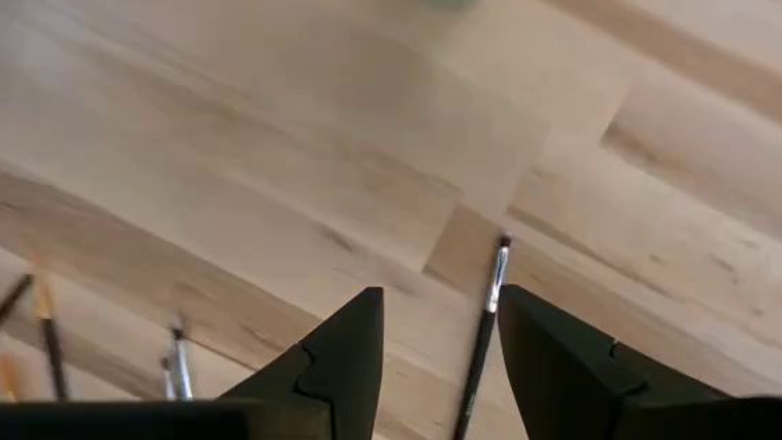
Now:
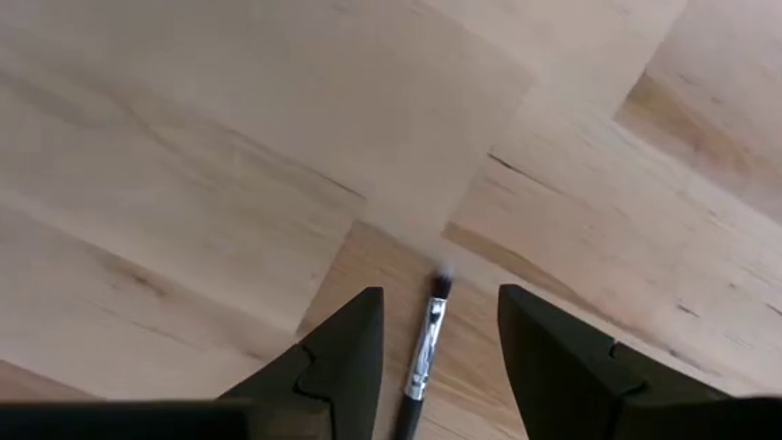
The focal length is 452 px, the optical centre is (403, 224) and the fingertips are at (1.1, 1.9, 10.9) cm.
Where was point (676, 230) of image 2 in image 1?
[644, 210]
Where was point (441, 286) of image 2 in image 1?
[505, 241]
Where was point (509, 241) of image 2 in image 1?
[544, 216]
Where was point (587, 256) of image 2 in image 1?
[591, 226]
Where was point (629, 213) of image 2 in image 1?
[614, 199]
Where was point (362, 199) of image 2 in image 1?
[461, 193]
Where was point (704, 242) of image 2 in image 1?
[663, 216]
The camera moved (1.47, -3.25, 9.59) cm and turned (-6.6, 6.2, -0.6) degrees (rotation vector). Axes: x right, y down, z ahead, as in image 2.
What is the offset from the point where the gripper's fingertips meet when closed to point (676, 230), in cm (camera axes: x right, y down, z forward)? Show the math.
Match in image 1: (644, 210)
Lens distortion: small
Without the rotation = (644, 210) rotated by (6.6, -6.2, 0.6) degrees = (587, 162)
Disparity in x = 587 − 676 = -89 px
Pixels from centre = 587 − 403 = 184 px
Depth = (focal length × move right − pixels from centre × move ahead) ÷ disparity = (452 × 1.47 − 184 × 9.59) ÷ (-89) = (664.44 − 1764.56) ÷ (-89) = -1100.12 ÷ (-89) = 12.4 cm
Right of the camera = (x − centre x) × depth ÷ focal length = (676 − 403) × 12.4 ÷ 452 = 7.5 cm
Down from the camera = (y − centre y) × depth ÷ focal length = (230 − 224) × 12.4 ÷ 452 = 0.2 cm
Offset = (right, down, depth) − fingertips = (7.5, 0.2, 12.4) − (1.1, 1.9, 10.9) = (6.4, -1.7, 1.5) cm
Is that point where the fingertips would close? no
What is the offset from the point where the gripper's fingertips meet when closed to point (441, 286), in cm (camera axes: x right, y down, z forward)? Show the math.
Match in image 1: (505, 241)
Lens distortion: small
Without the rotation = (505, 241) rotated by (6.6, -6.2, 0.6) degrees = (455, 190)
Disparity in y = 190 − 286 = -96 px
Pixels from centre = 190 − 224 = -34 px
Depth = (focal length × move down − pixels from centre × move ahead) ÷ disparity = (452 × (-3.25) − (-34) × 9.59) ÷ (-96) = (-1469 − (-326.06)) ÷ (-96) = -1142.94 ÷ (-96) = 11.9 cm
Right of the camera = (x − centre x) × depth ÷ focal length = (441 − 403) × 11.9 ÷ 452 = 1.0 cm
Down from the camera = (y − centre y) × depth ÷ focal length = (286 − 224) × 11.9 ÷ 452 = 1.6 cm
Offset = (right, down, depth) − fingertips = (1.0, 1.6, 11.9) − (1.1, 1.9, 10.9) = (-0.1, -0.3, 1.0) cm
Is that point where the fingertips would close? maybe
